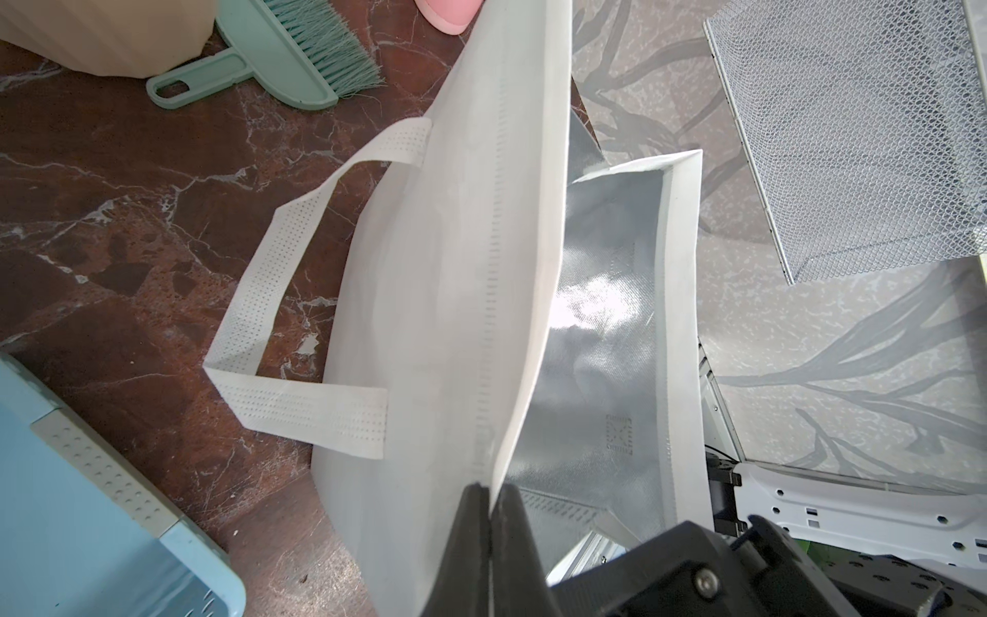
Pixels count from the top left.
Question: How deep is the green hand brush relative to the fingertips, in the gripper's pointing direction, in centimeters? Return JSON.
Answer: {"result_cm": 34.4}

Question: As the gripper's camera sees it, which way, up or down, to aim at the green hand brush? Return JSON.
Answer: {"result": "up"}

